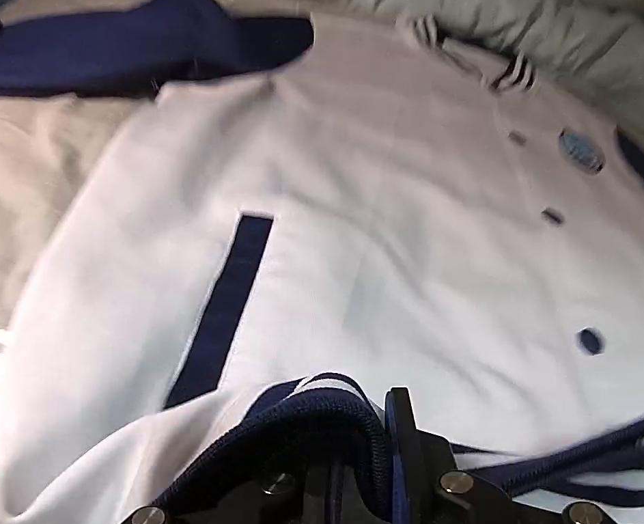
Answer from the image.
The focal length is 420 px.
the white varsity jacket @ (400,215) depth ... 10.0 inches
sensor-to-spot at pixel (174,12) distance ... 13.9 inches
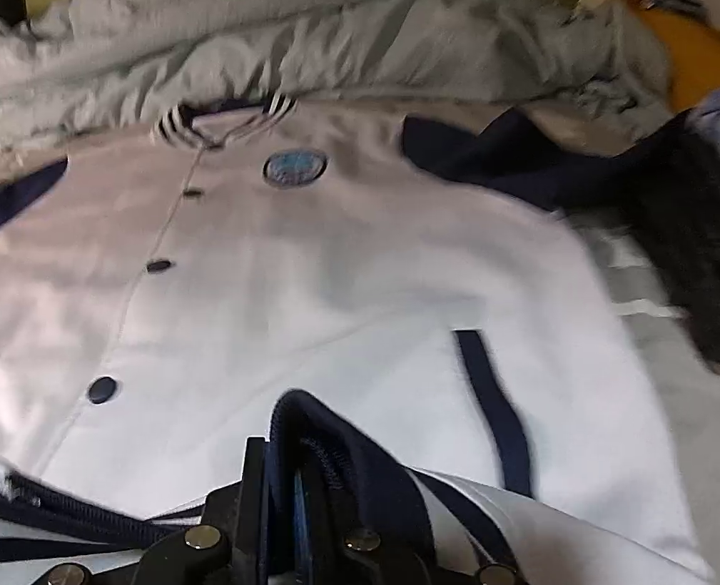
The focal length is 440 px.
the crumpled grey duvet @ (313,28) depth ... 21.7 inches
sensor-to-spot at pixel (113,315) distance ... 9.7 inches
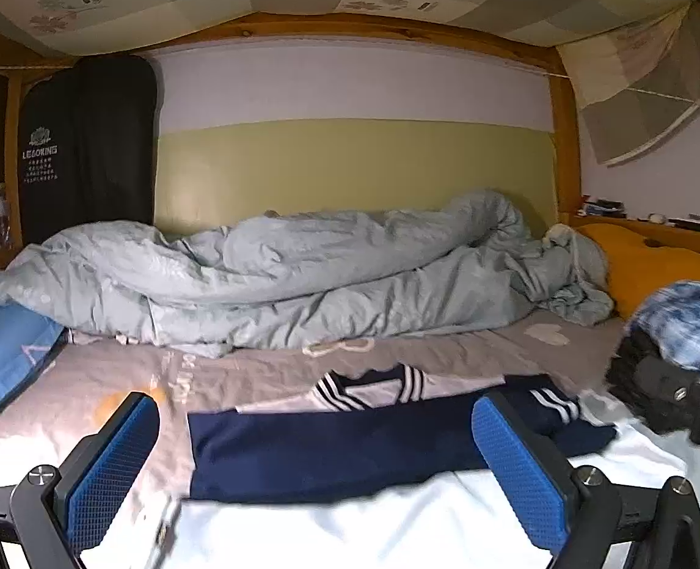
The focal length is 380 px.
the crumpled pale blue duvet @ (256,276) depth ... 30.3 inches
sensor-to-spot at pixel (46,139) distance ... 32.6 inches
